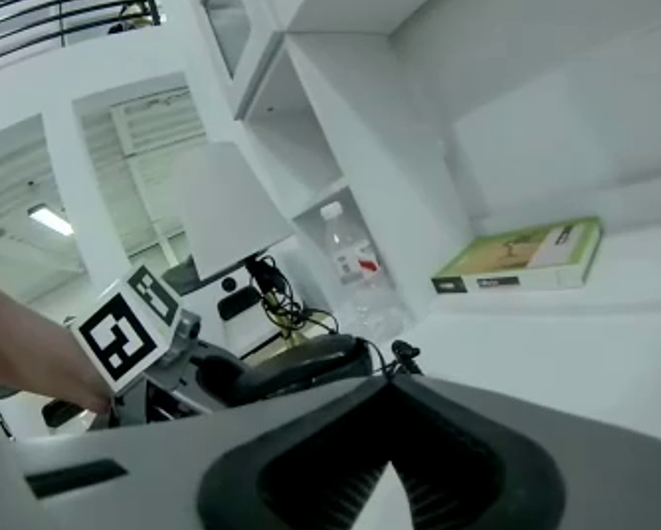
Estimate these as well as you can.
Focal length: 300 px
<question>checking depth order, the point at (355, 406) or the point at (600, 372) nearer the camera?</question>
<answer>point at (355, 406)</answer>
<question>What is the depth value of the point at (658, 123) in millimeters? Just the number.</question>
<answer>213</answer>
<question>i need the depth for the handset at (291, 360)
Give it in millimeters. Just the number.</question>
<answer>271</answer>
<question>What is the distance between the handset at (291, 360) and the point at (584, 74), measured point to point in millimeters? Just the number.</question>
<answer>512</answer>
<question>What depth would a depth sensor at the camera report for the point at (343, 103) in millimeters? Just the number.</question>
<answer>422</answer>
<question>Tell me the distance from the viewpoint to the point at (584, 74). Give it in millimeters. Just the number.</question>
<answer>265</answer>
